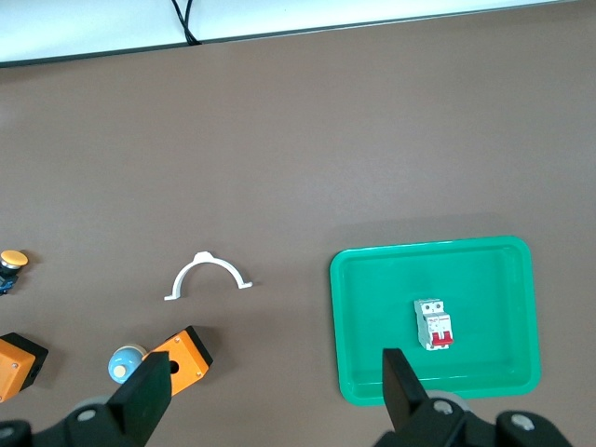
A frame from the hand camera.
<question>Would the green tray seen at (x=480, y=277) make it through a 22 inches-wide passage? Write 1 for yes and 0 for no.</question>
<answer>1</answer>
